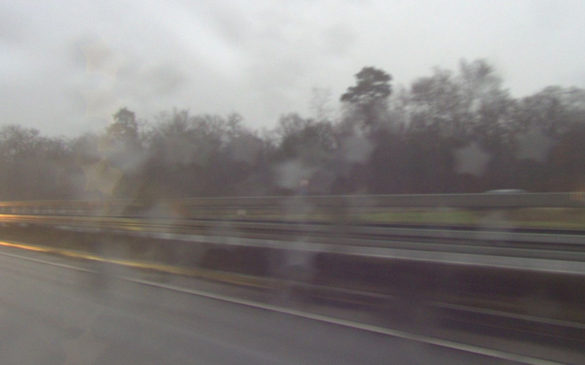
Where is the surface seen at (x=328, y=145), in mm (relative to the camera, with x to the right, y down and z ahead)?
(4182, -4146, 56430)

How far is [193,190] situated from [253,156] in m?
12.5

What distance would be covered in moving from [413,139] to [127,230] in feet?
132

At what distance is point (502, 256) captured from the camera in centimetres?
654

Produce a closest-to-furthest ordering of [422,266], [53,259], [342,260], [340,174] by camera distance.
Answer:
[422,266]
[342,260]
[53,259]
[340,174]

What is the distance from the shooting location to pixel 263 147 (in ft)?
225

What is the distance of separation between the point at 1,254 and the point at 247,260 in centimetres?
893

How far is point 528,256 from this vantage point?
6051 mm

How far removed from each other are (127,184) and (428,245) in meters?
64.9

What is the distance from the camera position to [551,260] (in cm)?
591

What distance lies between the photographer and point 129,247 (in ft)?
42.9

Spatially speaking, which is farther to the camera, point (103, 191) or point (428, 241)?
point (103, 191)

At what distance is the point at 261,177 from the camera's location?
193ft

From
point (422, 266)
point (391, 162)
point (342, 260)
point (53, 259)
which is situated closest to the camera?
point (422, 266)

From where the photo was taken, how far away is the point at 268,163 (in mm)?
54957

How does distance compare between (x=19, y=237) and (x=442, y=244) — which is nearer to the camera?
(x=442, y=244)

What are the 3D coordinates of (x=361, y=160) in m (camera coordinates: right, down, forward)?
(8.47, -2.62, 59.45)

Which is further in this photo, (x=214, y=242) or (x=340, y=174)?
(x=340, y=174)

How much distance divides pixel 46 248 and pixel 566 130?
1419cm

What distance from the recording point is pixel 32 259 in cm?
1332

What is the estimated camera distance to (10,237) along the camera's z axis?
1910cm

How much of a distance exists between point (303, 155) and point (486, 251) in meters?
45.9

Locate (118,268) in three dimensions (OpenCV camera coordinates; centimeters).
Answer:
(-397, 192, 1158)
